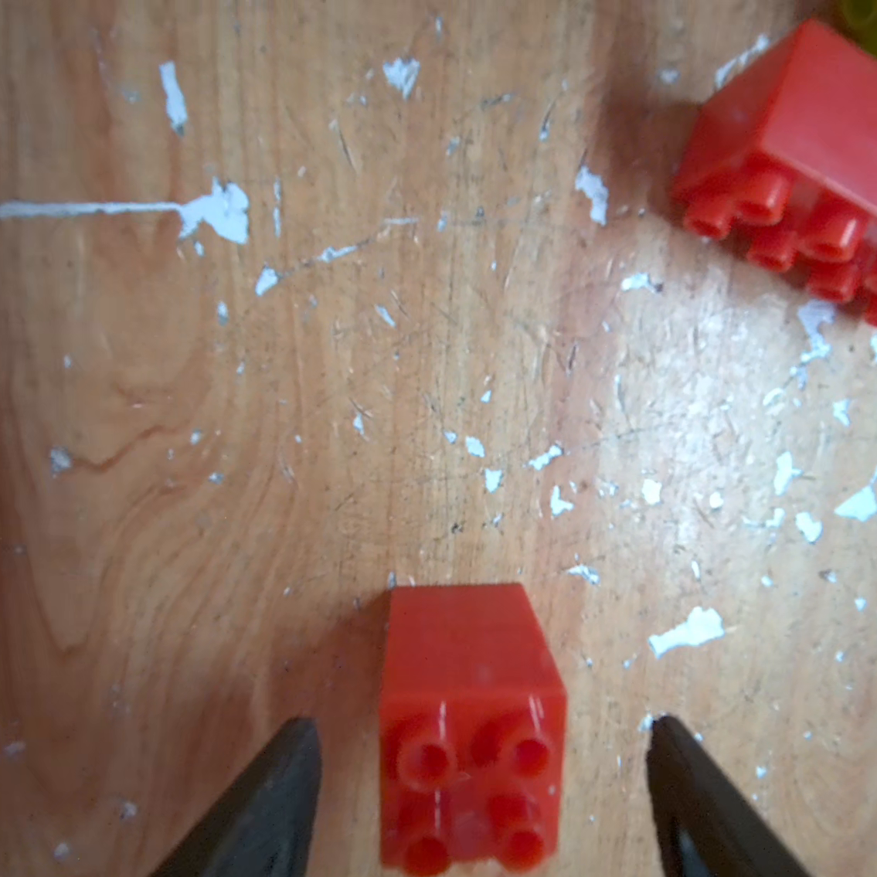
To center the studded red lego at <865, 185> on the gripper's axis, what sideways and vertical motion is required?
right: 6.8 cm / up: 8.6 cm
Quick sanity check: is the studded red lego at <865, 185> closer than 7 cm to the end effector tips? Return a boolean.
false
